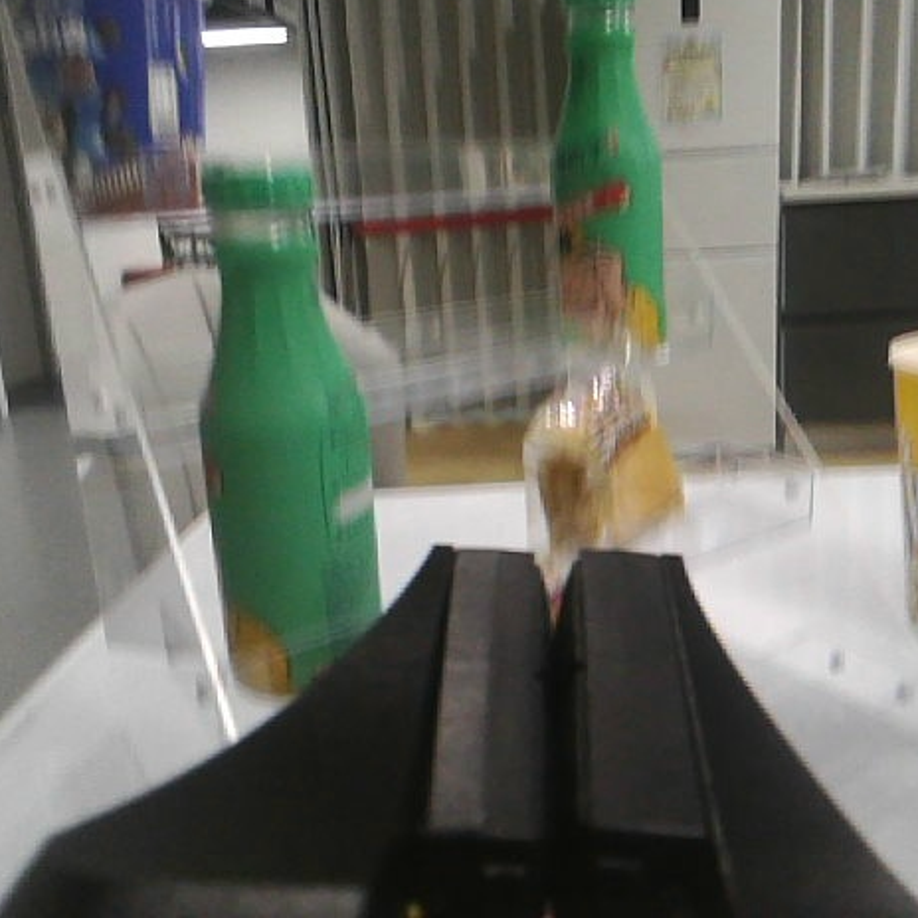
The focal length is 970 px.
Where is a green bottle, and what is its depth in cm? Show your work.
Location: (285, 438)
Edge pixels: (203, 435), (366, 417)
Span in pixels = √((366 − 203)² + (435 − 417)²) = 164 px
True span ≈ 6.2 cm
Distance = focal length × true span / span in pixels = 970 × 6.2 / 164 = 36.7 cm
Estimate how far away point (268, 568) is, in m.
0.380
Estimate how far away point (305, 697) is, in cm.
8.2
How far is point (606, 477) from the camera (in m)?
0.475
